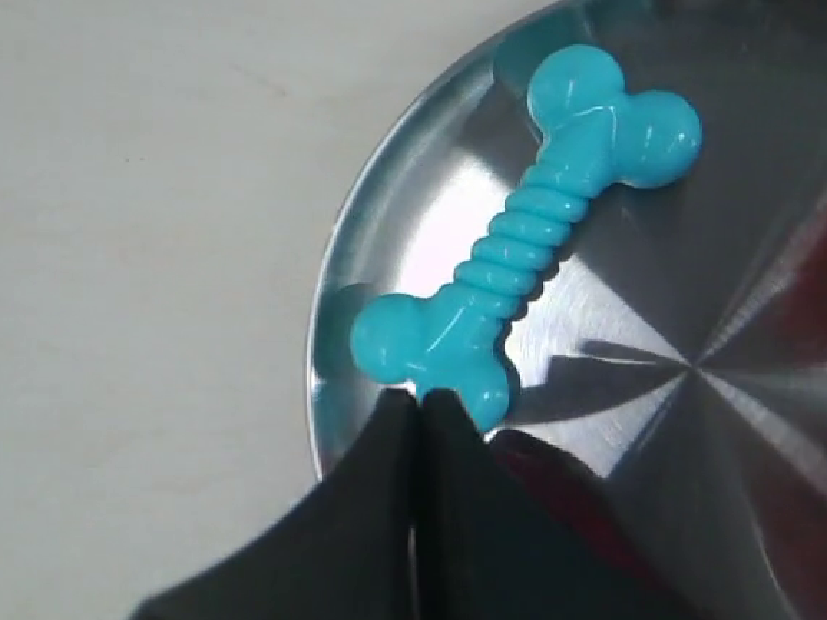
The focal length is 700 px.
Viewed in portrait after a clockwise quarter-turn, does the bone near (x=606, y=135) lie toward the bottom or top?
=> Bottom
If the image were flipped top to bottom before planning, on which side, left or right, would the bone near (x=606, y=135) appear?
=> Right
